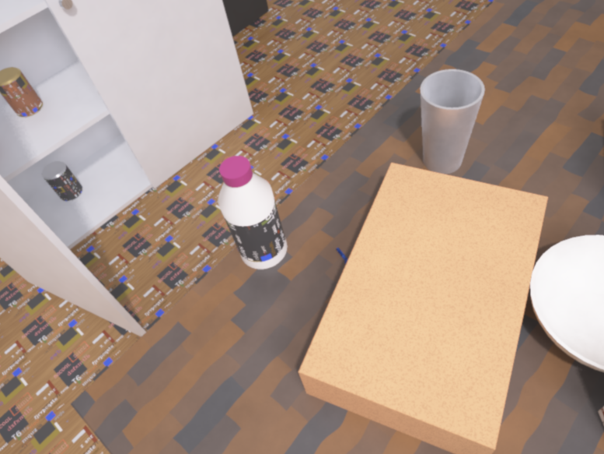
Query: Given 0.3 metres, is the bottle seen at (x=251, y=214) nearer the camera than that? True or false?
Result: false
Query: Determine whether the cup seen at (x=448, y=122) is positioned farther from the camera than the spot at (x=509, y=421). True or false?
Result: true
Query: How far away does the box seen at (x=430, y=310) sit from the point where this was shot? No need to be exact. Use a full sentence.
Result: The distance between the camera and the box seen at (x=430, y=310) comes out to 0.44 metres.
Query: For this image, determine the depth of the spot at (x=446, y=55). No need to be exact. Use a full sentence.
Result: The estimated depth of the spot at (x=446, y=55) from the camera is 0.75 metres.
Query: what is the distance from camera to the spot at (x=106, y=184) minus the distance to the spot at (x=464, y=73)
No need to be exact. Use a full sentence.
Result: The spot at (x=106, y=184) is farther from the camera than the spot at (x=464, y=73) by 1.00 metres.
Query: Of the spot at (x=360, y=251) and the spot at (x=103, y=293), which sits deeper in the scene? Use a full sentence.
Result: Measured from the camera, the farther of the spot at (x=360, y=251) and the spot at (x=103, y=293) is the spot at (x=103, y=293).
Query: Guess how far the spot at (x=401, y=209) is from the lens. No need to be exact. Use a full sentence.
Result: The estimated depth of the spot at (x=401, y=209) from the camera is 0.51 metres.
